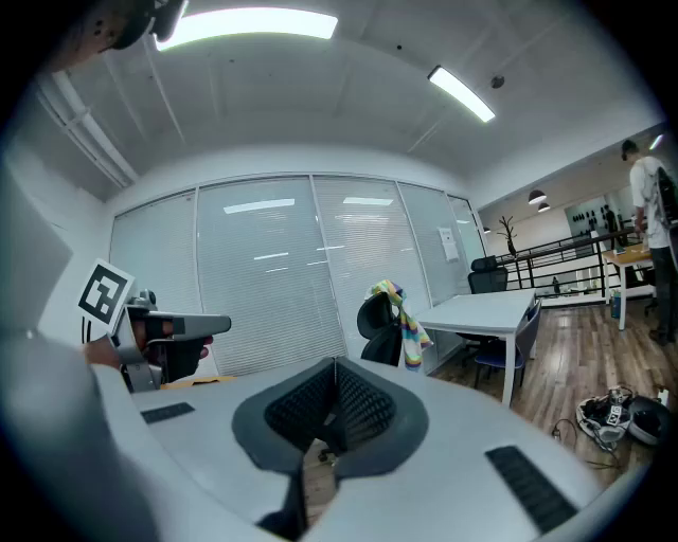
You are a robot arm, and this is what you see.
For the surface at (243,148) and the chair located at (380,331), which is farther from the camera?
the surface at (243,148)
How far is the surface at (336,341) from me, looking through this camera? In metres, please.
1.279 metres
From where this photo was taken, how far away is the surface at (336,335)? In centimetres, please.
128.8 centimetres
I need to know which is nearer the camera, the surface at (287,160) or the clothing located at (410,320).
the clothing located at (410,320)
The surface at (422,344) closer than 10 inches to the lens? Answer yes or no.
no
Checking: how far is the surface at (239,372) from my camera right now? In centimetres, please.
100.8 centimetres
